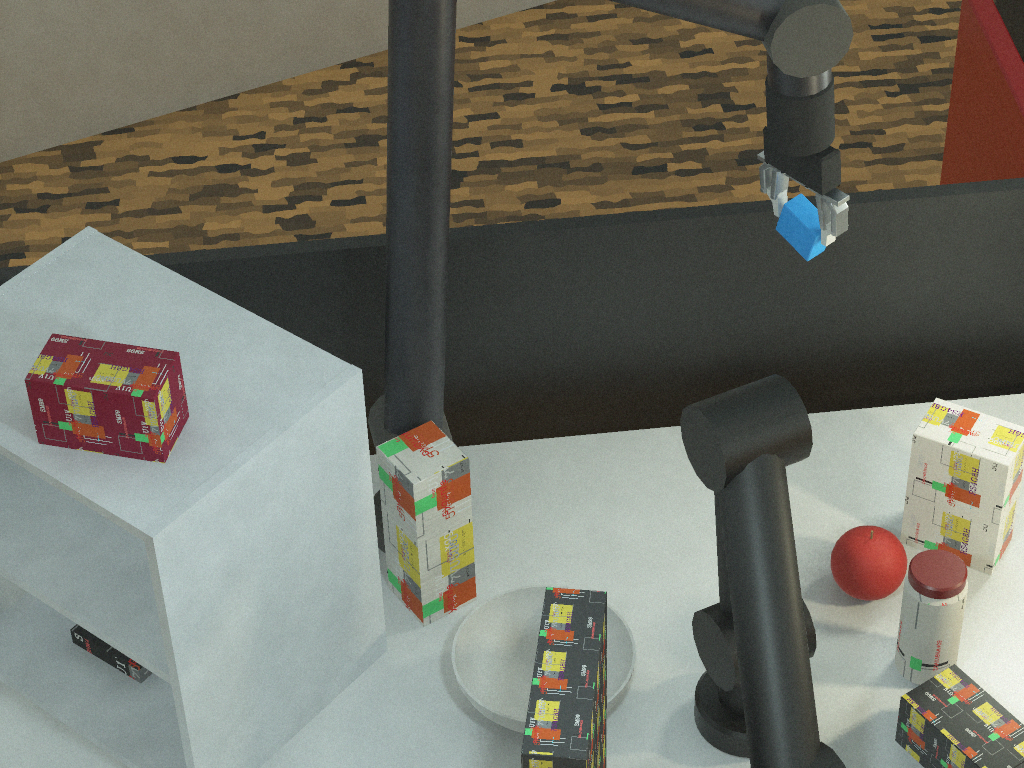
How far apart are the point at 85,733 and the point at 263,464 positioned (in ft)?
1.356

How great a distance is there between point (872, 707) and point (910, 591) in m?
0.133

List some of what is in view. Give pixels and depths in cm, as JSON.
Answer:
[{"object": "jar", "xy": [931, 615], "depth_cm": 225.1}]

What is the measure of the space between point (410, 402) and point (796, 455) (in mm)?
449

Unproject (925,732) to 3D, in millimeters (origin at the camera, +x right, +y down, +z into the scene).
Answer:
(393, 331, 2219)

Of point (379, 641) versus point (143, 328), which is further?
point (379, 641)

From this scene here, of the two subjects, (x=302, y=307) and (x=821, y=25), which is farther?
(x=302, y=307)

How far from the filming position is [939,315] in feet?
8.645

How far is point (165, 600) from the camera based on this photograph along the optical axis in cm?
202.5

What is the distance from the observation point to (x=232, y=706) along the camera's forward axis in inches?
85.98

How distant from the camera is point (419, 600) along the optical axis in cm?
238.0

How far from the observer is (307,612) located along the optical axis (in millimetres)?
2223

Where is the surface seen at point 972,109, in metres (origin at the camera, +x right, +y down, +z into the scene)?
(0.687, -0.410, 3.486)

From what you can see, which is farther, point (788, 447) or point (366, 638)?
point (366, 638)

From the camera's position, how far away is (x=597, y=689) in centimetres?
198.0

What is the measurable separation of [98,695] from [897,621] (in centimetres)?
81.2

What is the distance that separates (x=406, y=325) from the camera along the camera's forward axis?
228.2 centimetres

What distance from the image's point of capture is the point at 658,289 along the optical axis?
100.95 inches
